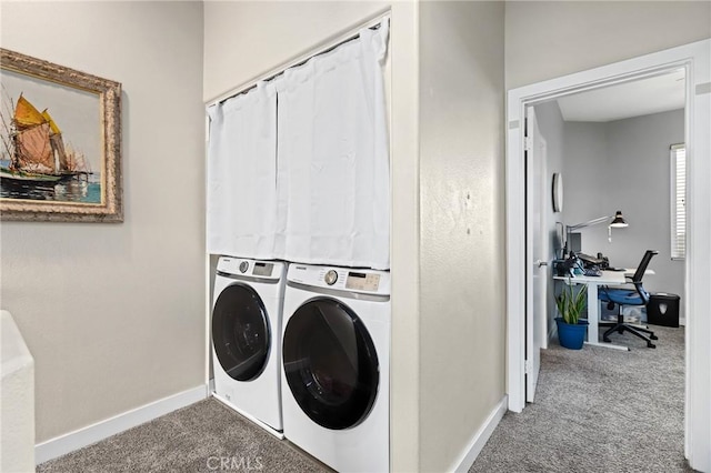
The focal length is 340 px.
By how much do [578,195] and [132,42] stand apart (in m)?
5.58

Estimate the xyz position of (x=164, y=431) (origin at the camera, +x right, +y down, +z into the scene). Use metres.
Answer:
(-1.11, 1.13, 1.99)

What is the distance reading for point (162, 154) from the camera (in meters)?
2.20

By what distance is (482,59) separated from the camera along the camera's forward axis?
75.7 inches

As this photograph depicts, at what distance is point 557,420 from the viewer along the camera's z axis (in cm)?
213

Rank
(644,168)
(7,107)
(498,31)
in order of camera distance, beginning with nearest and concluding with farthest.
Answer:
(7,107) < (498,31) < (644,168)

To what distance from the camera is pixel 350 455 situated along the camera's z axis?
60.2 inches

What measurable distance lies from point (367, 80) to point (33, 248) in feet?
6.03

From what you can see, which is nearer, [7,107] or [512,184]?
[7,107]

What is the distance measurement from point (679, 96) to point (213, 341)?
5601mm

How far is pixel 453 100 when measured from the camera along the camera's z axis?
5.27 feet

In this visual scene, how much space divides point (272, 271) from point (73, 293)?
3.49 ft

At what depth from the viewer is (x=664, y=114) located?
4.58 meters

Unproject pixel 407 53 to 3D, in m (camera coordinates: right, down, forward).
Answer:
(0.20, -0.72, 1.34)

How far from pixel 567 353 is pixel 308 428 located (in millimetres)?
2838

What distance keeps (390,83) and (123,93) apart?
1.63 metres

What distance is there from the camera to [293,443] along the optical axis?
1.82m

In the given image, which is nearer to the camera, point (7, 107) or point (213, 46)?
point (7, 107)

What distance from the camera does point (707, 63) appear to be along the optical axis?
63.9 inches

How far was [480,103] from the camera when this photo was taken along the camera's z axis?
1.91 metres

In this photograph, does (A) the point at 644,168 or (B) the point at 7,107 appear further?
(A) the point at 644,168

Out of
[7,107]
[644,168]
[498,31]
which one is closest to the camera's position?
[7,107]

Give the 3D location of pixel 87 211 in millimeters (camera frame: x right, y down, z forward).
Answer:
(-1465, -136, 1868)
